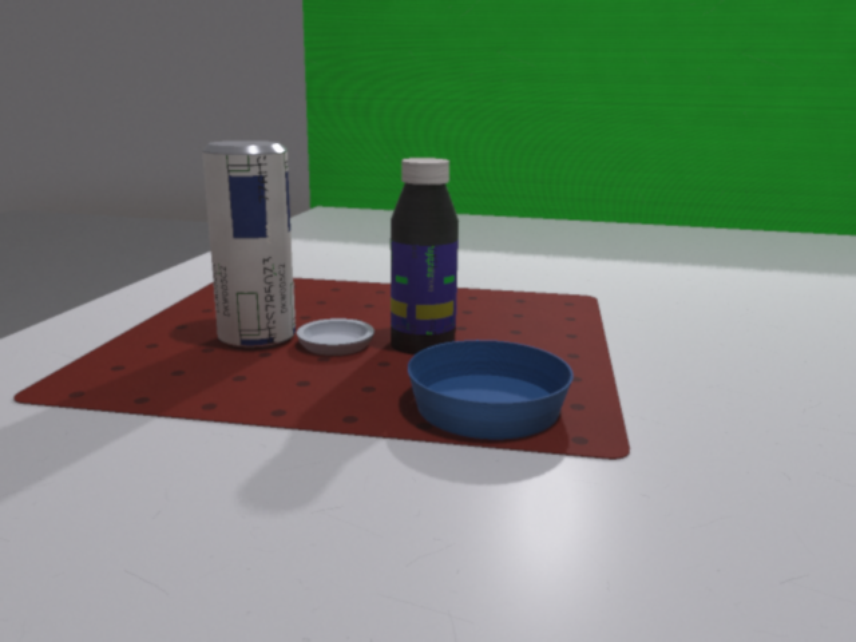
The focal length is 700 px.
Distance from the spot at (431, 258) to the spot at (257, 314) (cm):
12
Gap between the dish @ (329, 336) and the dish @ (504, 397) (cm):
7
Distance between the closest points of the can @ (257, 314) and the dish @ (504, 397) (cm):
11
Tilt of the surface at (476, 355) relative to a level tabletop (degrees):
75
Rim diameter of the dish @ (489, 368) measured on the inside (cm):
9
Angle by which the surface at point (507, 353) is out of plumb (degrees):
15
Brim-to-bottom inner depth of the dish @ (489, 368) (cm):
2
